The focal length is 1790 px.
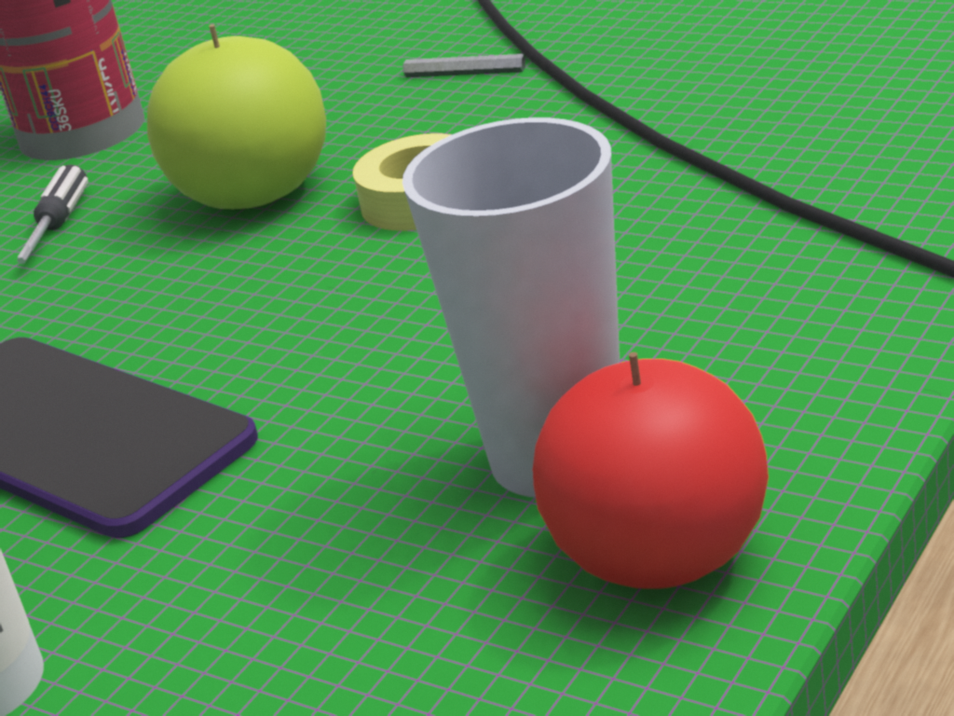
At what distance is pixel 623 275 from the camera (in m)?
0.712

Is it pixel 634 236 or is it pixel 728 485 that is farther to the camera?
pixel 634 236

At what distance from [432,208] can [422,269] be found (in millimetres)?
205

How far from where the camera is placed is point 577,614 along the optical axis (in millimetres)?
543

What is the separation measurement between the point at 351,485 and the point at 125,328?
0.169 m

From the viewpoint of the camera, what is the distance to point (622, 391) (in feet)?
1.719

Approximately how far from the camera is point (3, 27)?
0.867 metres

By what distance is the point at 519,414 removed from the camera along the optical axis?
0.575 metres

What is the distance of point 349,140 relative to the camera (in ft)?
2.836

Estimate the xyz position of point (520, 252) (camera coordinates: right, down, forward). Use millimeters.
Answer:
(13, -32, 536)

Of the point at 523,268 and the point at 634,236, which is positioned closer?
the point at 523,268

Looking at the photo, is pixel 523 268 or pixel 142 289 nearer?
pixel 523 268

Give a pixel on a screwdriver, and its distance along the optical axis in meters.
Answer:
[56,204], 0.826 meters

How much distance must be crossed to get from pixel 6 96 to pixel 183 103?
0.542 ft

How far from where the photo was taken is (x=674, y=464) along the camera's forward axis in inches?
20.02

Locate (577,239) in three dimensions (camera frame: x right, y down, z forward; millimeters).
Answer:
(30, -36, 541)

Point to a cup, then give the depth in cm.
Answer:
[520,270], 54.0 cm

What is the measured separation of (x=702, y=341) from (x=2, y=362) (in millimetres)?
280

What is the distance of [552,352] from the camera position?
0.560 metres
